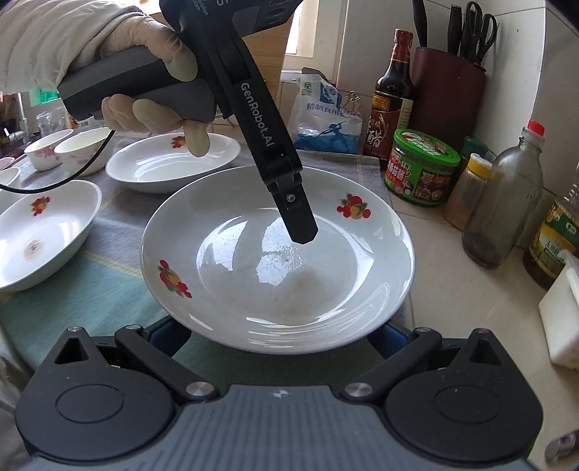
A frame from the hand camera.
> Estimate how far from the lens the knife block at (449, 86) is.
295 millimetres.
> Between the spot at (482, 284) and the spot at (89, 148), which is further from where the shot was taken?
The spot at (89, 148).
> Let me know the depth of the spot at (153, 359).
66 millimetres.
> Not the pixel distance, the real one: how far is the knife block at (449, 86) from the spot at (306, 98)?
241 millimetres.
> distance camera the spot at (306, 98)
407 millimetres.
